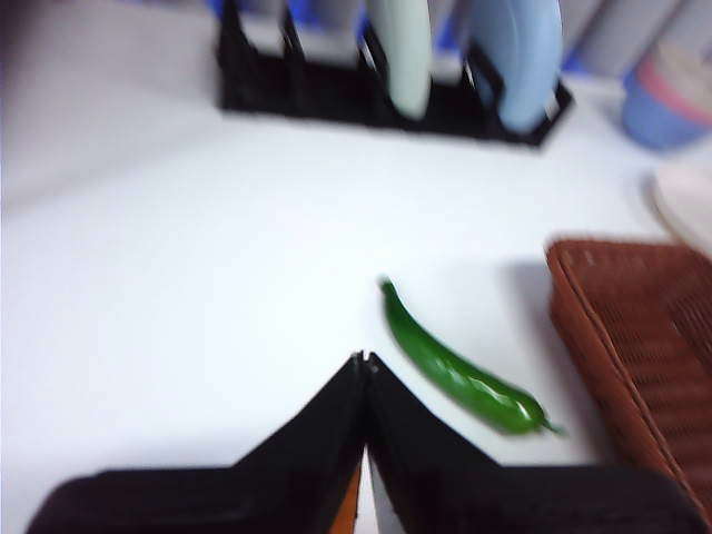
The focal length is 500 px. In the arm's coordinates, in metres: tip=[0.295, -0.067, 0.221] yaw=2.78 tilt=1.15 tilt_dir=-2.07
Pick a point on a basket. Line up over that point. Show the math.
Basket: pixel (631, 303)
Where the gripper would land: below the image
Offset right in the image ≈ 0.299 m
Offset up in the image ≈ 0.223 m
Image right, in the arm's axes = (cos(yaw), sin(yaw)) = (cos(2.78), sin(2.78)) = (-0.935, 0.354)
Image up, in the arm's axes = (-sin(yaw), cos(yaw)) = (-0.354, -0.935)
Move = offset right × image right + offset up × image up = 0.299 × (-0.935, 0.354) + 0.223 × (-0.354, -0.935) = (-0.359, -0.103) m
New position = tip + move = (0.295, -0.067) + (-0.359, -0.103) = (-0.064, -0.170) m
Distance to move = √((-0.359)² + (-0.103)²) = 0.373 m
Lined up before the move (within 0.02 m)? 0.373 ≥ 0.02, so no
